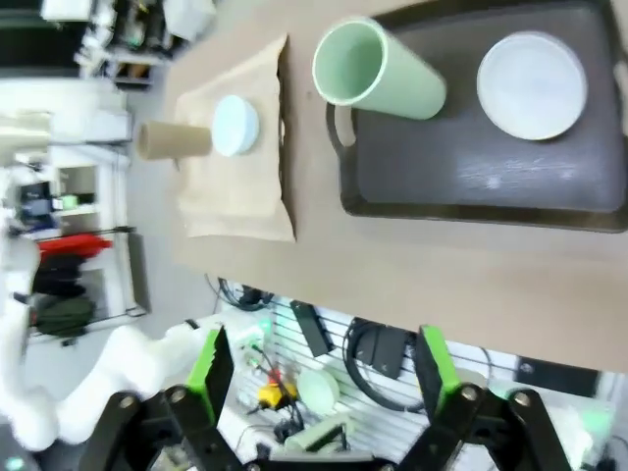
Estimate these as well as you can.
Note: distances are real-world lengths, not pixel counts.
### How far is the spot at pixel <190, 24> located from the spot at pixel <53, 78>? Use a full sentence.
Going straight from the spot at pixel <190, 24> to the spot at pixel <53, 78> covers 2240 millimeters.

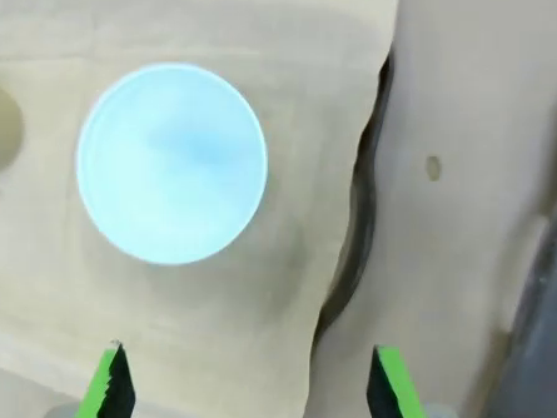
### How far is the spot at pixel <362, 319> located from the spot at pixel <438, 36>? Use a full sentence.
Going straight from the spot at pixel <362, 319> to the spot at pixel <438, 36> covers 195 millimeters.

